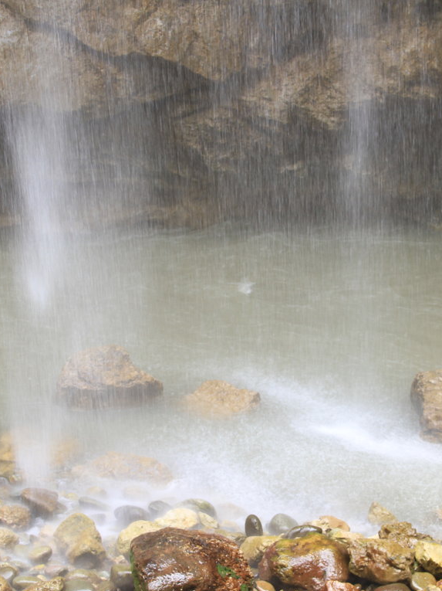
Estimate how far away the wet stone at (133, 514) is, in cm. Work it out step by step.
Opposite edges: (116, 520), (146, 510)
Real size ≈ 17.4 cm
Apparent size = √((146 - 116)² + (520 - 510)²) = 32 px
Focal length ≈ 740 px
Depth = focal length · real size / apparent size = 740 · 17.4 / 32 = 402.4 cm
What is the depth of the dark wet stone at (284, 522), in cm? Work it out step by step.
Opposite edges: (266, 525), (298, 525)
Real size ≈ 16.9 cm
Apparent size = 298 - 266 = 32 px
Depth = focal length · real size / apparent size = 740 · 16.9 / 32 = 390.8 cm
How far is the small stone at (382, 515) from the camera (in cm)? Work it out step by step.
Opposite edges: (367, 517), (396, 517)
Real size ≈ 15.8 cm
Apparent size = 396 - 367 = 29 px
Depth = focal length · real size / apparent size = 740 · 15.8 / 29 = 403.2 cm
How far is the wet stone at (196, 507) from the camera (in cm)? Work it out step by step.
Opposite edges: (180, 503), (216, 515)
Real size ≈ 21.2 cm
Apparent size = √((216 - 180)² + (515 - 503)²) = 38 px
Depth = focal length · real size / apparent size = 740 · 21.2 / 38 = 412.8 cm
